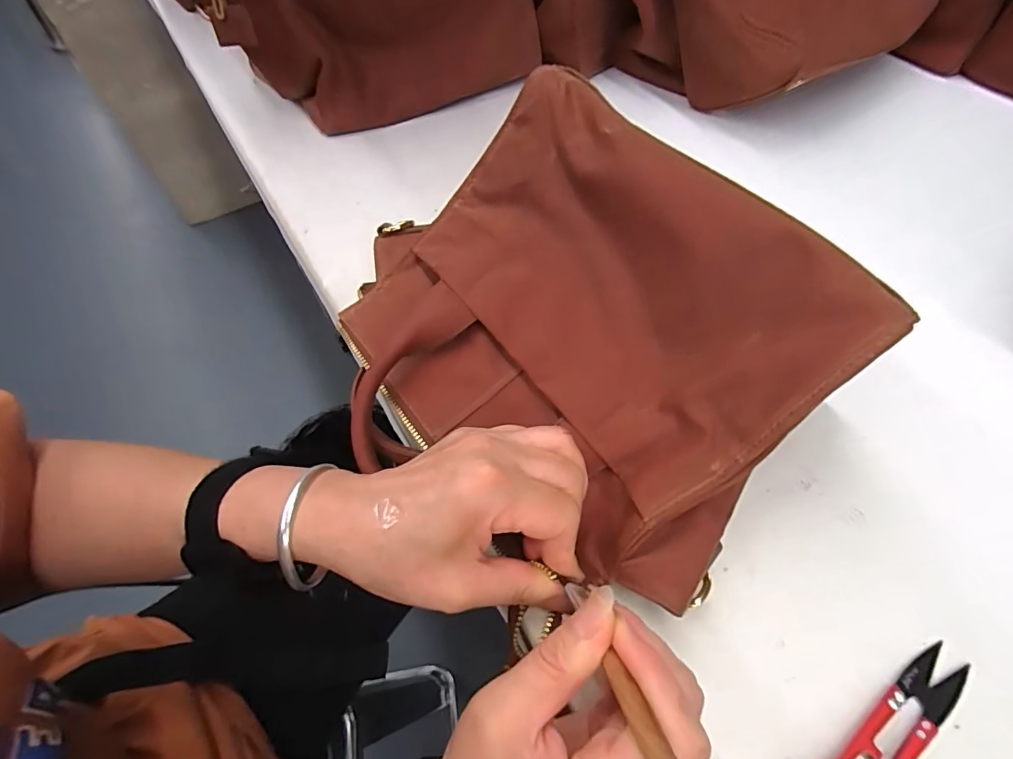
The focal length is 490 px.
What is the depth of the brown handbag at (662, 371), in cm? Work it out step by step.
Edges: (381, 226), (750, 473)
Actual span ≈ 23.1 cm
Span in the image = √((750 - 381)² + (473 - 226)²) = 444 px
Distance = focal length · actual span / span in the image = 490 · 23.1 / 444 = 25.5 cm
